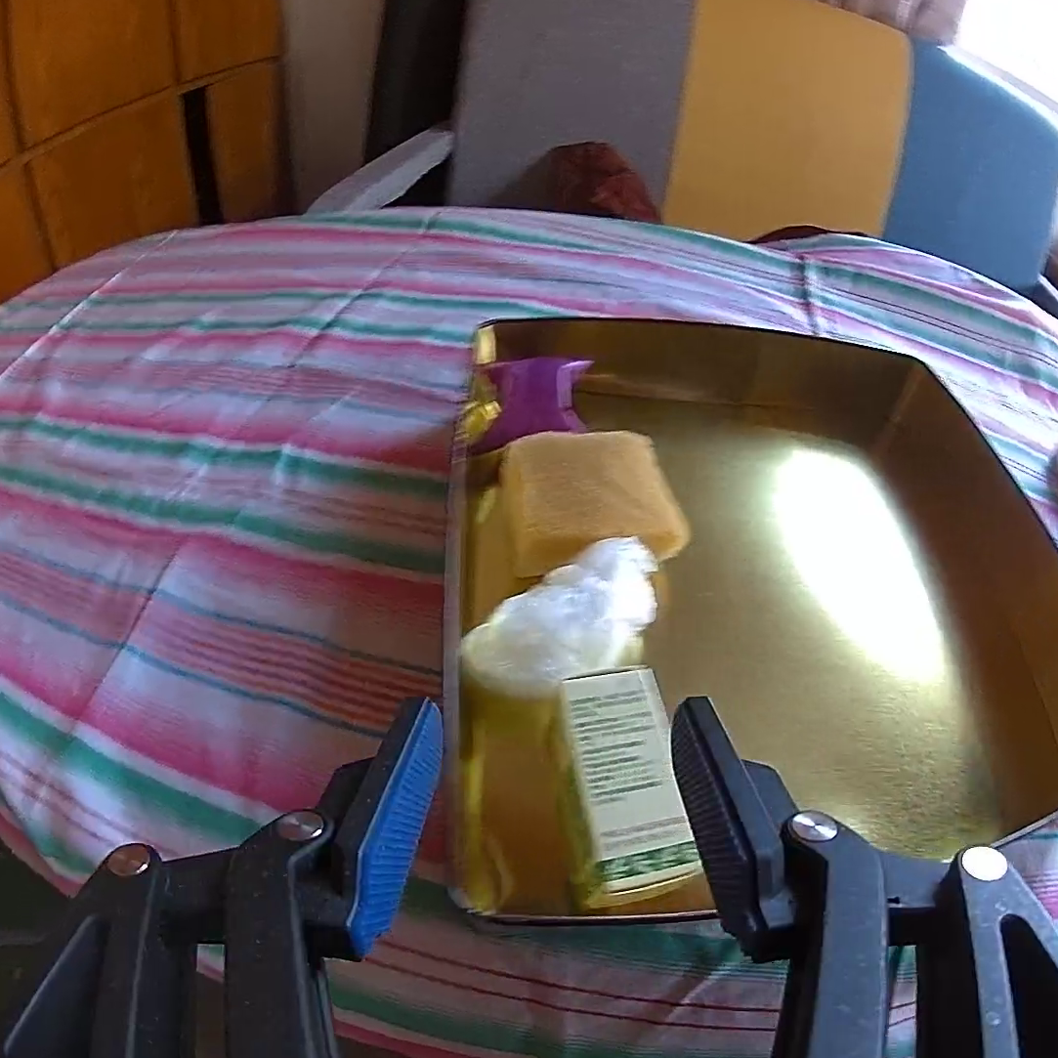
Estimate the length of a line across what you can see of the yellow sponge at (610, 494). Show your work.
Actual span ≈ 6.6 cm
Edge pixels: (505, 509), (668, 487)
Span in the image = √((668 − 505)² + (509 − 487)²) = 164 px
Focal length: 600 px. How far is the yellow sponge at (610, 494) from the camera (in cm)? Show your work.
Distance = focal length × actual span / span in the image = 600 × 6.6 / 164 = 24.1 cm
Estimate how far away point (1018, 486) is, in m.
0.24
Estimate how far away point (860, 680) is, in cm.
23.1
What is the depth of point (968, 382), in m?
0.42
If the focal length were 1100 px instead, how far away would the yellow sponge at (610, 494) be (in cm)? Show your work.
Distance = focal length × actual span / span in the image = 1100 × 6.6 / 164 = 44.3 cm
